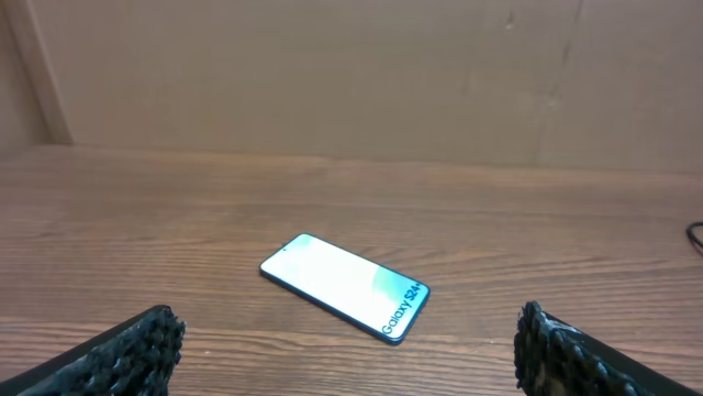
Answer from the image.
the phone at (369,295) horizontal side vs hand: right
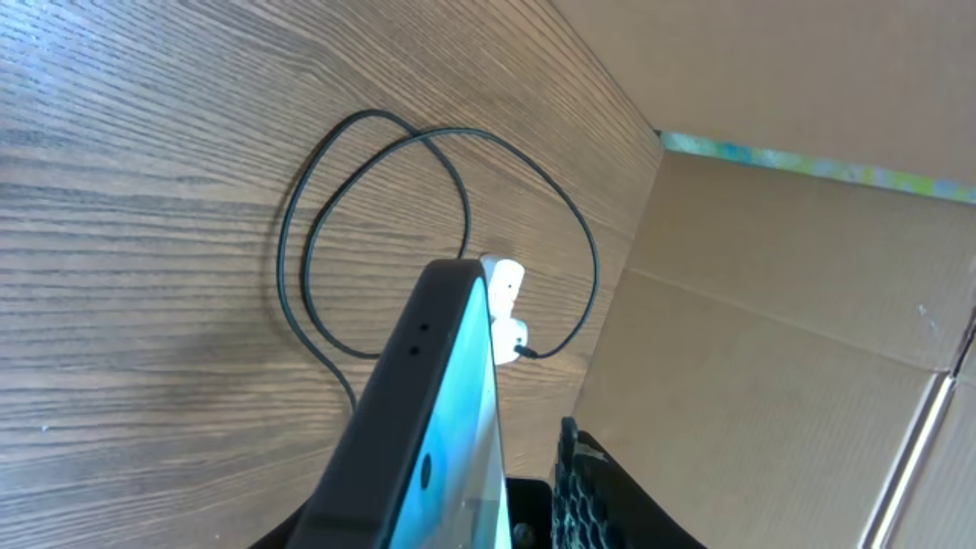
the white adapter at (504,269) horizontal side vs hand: right
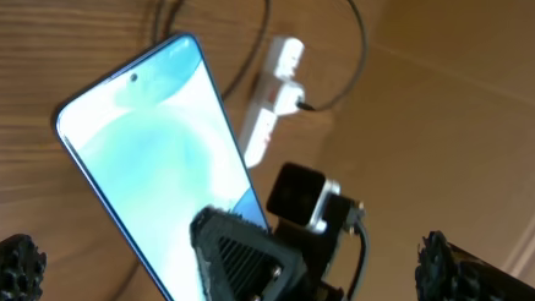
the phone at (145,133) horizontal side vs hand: left
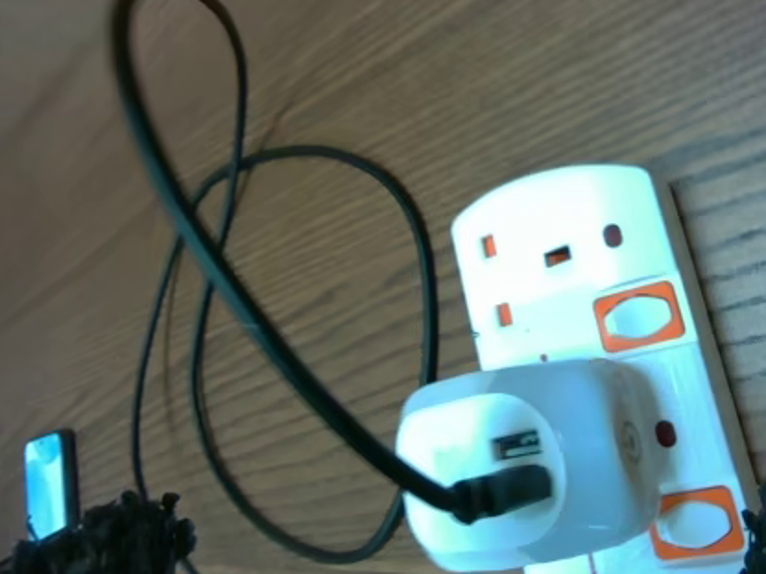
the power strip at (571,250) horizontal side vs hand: right
